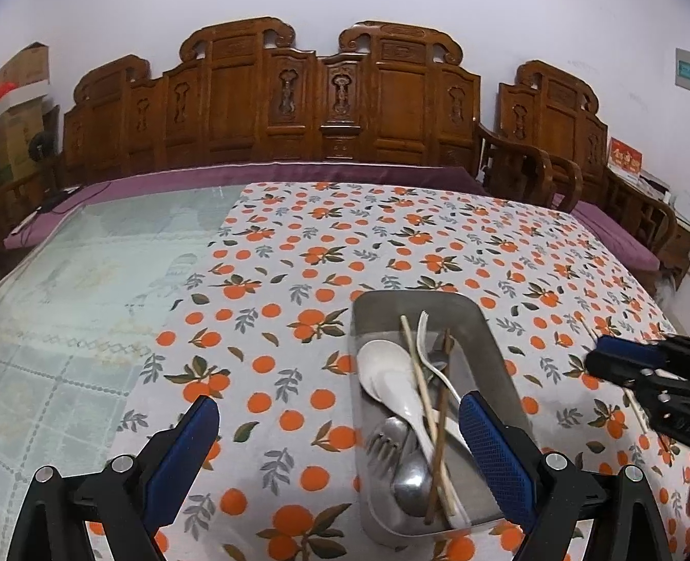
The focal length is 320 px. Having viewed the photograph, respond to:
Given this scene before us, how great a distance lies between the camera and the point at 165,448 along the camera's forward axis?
69 millimetres

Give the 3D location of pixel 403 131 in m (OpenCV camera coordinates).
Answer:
(0.244, -0.626, 1.203)

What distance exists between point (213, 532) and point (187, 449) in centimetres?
14.8

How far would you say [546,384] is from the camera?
0.882 ft

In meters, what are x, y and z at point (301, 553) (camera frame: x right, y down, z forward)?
(-0.028, 0.178, 0.149)

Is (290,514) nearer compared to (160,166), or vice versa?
(290,514)

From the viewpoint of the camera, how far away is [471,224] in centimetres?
55.3

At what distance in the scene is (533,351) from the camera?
306mm

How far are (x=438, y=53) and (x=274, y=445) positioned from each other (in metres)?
1.483

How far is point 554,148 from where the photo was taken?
1197 mm

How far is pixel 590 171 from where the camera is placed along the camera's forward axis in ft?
3.968

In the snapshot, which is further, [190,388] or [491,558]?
[190,388]

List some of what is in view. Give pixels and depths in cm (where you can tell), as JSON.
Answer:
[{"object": "carved wooden bench", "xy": [320, 109], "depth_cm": 116.9}, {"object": "glass-topped table", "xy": [84, 279]}, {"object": "cloth", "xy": [340, 248], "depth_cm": 45.2}, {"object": "steel tray", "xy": [482, 336], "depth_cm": 26.7}, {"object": "metal fork", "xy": [384, 446], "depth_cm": 21.5}, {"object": "white spoon", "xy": [387, 372], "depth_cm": 24.9}]

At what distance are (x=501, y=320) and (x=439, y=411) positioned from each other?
178 mm

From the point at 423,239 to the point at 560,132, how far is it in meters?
1.331

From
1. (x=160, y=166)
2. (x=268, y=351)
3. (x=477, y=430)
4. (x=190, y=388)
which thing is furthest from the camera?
(x=160, y=166)

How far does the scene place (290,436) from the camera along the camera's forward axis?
8.81 inches

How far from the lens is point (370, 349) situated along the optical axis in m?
0.260
